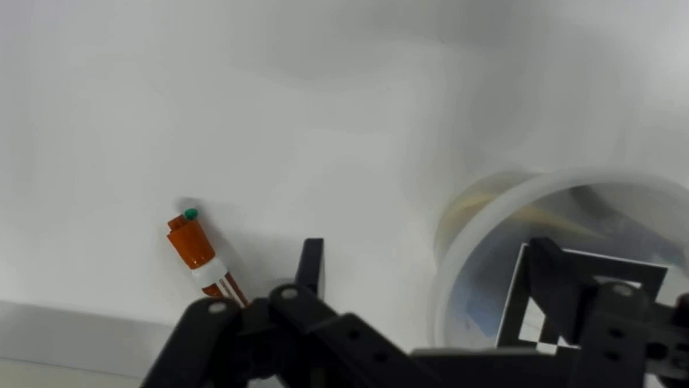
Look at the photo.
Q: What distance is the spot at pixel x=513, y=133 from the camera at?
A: Around 0.227 meters.
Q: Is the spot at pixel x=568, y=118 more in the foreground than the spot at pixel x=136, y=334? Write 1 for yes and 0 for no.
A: 1
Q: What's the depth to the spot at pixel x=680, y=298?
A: Around 0.115 meters.
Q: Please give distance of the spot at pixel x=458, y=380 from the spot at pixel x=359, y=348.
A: Around 0.021 meters.
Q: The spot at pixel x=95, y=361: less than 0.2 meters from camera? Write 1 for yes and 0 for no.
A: 0
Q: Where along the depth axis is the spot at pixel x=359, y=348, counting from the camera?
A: Around 0.088 meters.
